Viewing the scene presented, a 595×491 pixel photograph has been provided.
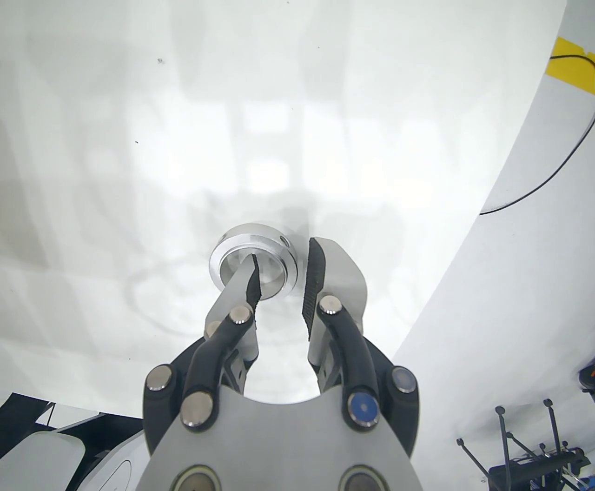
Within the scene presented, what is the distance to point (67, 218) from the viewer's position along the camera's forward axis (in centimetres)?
12.4

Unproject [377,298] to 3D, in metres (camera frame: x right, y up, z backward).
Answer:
(0.056, -0.036, -0.148)

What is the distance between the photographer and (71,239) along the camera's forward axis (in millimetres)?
131

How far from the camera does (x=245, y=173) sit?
0.361ft

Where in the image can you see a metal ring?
(232, 247)

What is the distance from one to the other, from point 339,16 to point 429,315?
1089 mm

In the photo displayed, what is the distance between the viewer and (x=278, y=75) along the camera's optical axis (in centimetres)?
8.9

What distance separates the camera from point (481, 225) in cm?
75.2

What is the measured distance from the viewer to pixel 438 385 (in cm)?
114.7

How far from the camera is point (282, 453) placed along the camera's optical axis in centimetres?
5.1

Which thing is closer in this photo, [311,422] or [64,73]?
[311,422]

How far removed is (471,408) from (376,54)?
1897 millimetres

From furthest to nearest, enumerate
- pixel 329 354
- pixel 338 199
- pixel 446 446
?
pixel 446 446 → pixel 338 199 → pixel 329 354

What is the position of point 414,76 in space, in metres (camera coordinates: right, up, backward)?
(0.050, 0.069, -0.087)

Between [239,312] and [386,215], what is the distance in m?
0.088

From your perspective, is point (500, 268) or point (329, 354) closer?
point (329, 354)

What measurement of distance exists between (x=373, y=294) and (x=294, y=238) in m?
0.065

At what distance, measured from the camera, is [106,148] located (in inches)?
4.11
